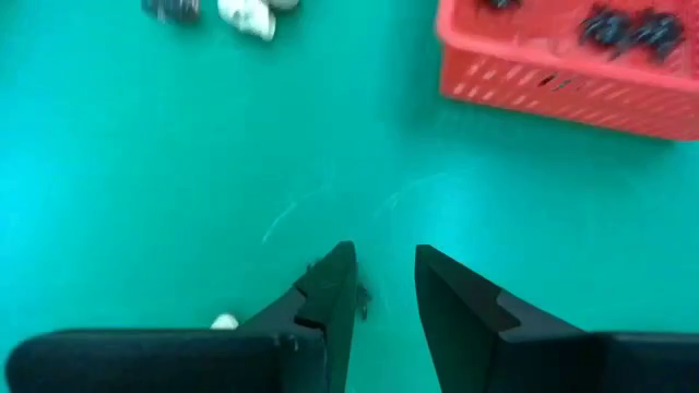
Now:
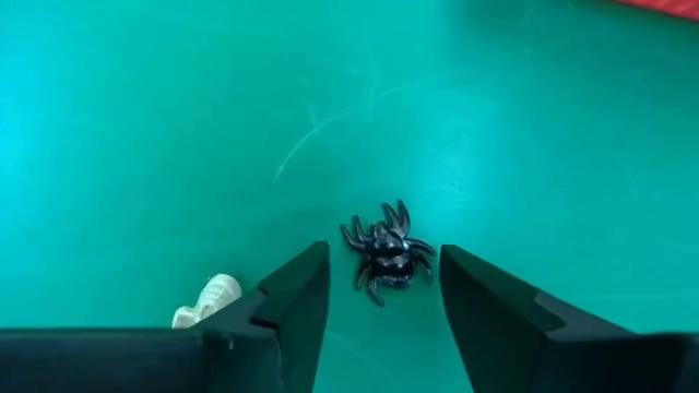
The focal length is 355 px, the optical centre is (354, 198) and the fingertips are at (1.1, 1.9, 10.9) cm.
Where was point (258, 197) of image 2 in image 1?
[252, 255]
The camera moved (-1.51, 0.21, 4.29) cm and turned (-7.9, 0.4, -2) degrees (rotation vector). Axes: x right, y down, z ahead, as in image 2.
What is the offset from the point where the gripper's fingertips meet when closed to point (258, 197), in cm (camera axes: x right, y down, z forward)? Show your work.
Match in image 1: (252, 255)
Lens distortion: small
Corrected for the turn = (252, 255) rotated by (7.9, -0.4, 2) degrees = (249, 202)
Disparity in x = 249 − 258 = -9 px, too small to triangulate
Depth ≈ 11.1 cm
Right of the camera = (x − centre x) × depth ÷ focal length = (258 − 354) × 11.1 ÷ 355 = -3.0 cm
Down from the camera = (y − centre y) × depth ÷ focal length = (197 − 198) × 11.1 ÷ 355 = 0.0 cm
Offset = (right, down, depth) − fingertips = (-3.0, 0.0, 11.1) − (1.1, 1.9, 10.9) = (-4.1, -1.9, 0.2) cm
Between the fingers? maybe
